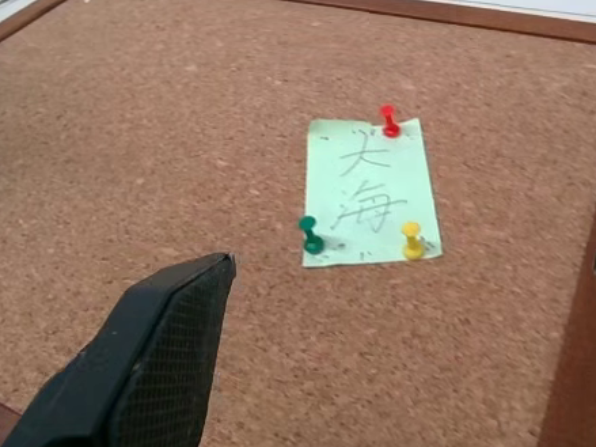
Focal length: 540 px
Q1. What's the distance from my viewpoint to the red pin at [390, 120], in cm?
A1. Roughly 23.1 cm from the viewpoint.

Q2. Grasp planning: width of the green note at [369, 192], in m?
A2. Approximately 0.050 m.

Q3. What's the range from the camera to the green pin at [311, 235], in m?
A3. The depth is 0.193 m.

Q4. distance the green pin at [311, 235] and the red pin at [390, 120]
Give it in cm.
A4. About 6.9 cm, straight-line.

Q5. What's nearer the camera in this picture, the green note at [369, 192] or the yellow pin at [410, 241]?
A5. The yellow pin, I think.

